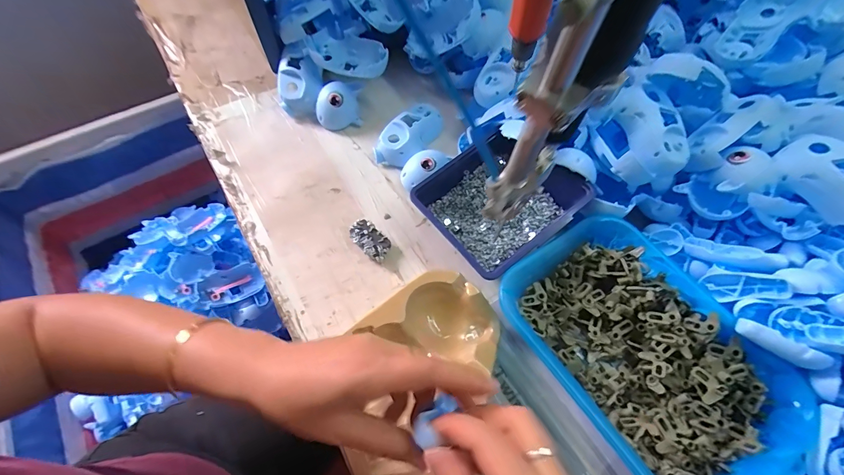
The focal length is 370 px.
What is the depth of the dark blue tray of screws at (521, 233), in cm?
44.3
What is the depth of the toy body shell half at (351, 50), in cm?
54.0
